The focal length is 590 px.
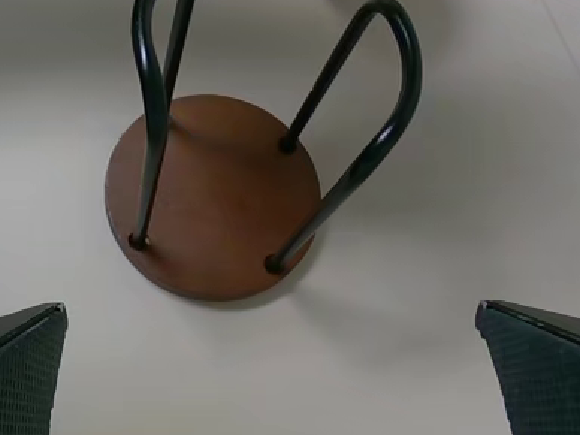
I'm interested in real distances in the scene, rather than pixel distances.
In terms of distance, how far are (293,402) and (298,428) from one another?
0.038 ft

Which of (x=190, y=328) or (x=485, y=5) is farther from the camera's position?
(x=485, y=5)

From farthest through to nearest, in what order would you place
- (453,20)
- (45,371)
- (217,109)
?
1. (453,20)
2. (217,109)
3. (45,371)

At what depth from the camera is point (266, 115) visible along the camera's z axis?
311 millimetres

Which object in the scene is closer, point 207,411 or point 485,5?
point 207,411

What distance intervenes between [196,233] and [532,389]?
0.674 feet

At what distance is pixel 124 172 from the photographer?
0.917 ft

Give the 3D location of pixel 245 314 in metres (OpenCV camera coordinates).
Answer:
(-0.021, 0.046, 0.278)

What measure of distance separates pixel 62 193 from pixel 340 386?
0.162 meters

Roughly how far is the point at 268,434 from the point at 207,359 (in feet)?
0.143

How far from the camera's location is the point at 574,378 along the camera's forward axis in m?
0.081

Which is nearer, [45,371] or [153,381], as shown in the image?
[45,371]

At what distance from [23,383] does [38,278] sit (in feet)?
0.649

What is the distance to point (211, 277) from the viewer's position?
274 millimetres

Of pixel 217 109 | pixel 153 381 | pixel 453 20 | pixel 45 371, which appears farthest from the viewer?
pixel 453 20

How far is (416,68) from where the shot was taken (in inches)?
7.42

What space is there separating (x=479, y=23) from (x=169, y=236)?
0.241 metres

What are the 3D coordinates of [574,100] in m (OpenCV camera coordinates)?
(0.170, -0.070, 0.386)

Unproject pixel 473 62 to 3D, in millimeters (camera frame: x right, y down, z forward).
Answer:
(107, -92, 375)

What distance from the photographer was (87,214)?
0.274 meters

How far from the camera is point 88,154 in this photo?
0.284m

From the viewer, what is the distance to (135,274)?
0.889 ft

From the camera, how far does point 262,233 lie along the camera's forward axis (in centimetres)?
28.9
